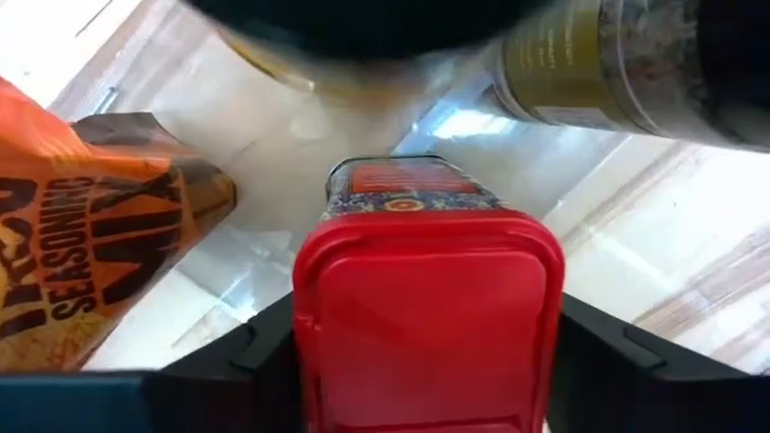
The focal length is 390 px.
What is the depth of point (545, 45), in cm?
8.8
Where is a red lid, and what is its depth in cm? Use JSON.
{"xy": [428, 286], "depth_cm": 6.7}
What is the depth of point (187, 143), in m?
0.14
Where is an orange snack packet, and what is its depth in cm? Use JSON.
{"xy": [116, 197], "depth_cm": 8.2}
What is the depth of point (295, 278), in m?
0.07
